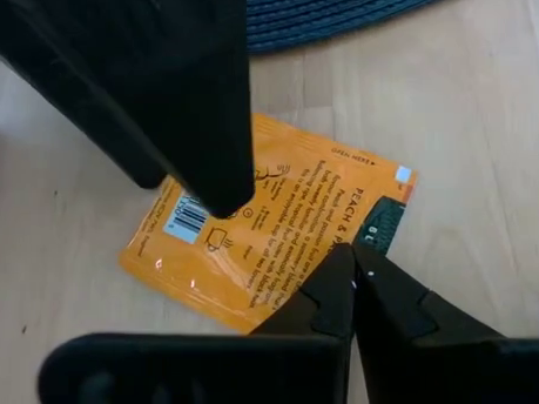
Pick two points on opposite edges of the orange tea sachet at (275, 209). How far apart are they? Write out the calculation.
Real size ≈ 6.4 cm
Endpoints: (220, 320), (313, 134)
Size in pixels = √((313 - 220)² + (320 - 134)²) = 208 px
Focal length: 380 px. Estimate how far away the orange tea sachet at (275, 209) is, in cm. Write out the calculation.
Distance from the camera = focal length × real size / size in pixels = 380 × 6.4 / 208 = 11.7 cm
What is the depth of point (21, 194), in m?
0.140
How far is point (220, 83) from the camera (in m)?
0.071
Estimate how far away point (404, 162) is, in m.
0.115
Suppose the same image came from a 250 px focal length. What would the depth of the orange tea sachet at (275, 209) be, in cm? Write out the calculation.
Distance from the camera = focal length × real size / size in pixels = 250 × 6.4 / 208 = 7.7 cm
